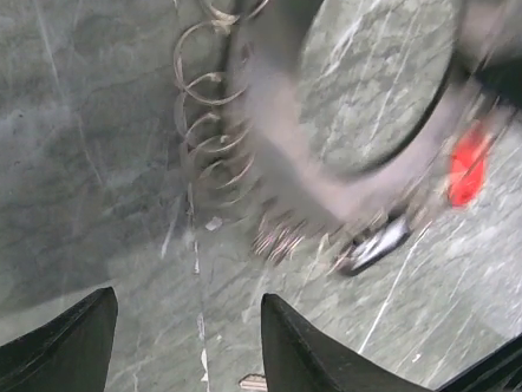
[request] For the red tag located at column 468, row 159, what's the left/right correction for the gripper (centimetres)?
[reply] 14.2 to the right
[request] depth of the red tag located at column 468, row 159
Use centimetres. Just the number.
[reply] 23.9
